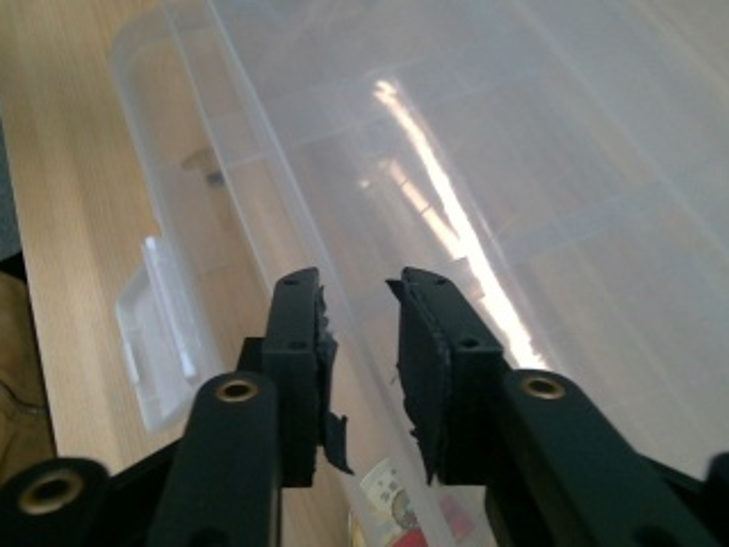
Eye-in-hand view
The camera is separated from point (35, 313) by 0.274 m.
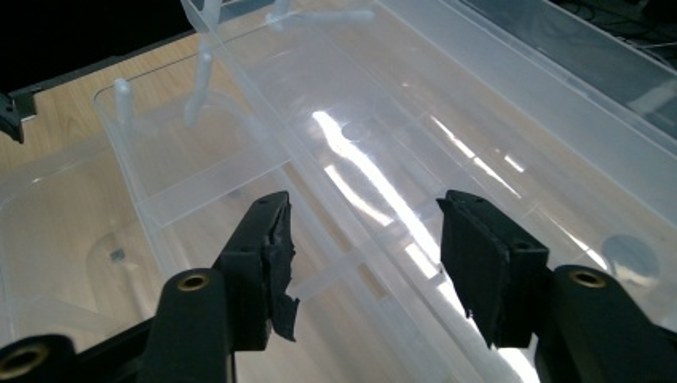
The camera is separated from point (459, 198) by 0.094 m.
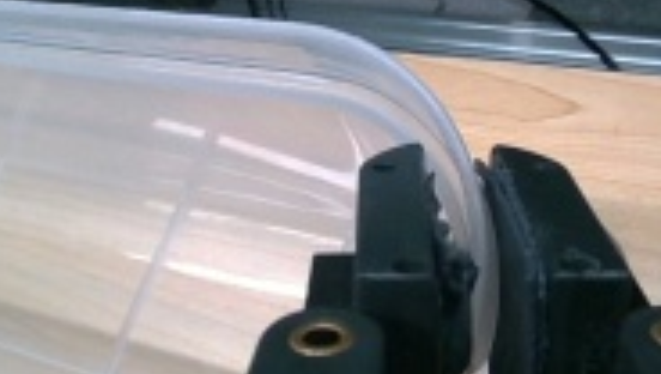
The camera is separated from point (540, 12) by 1.211 m.
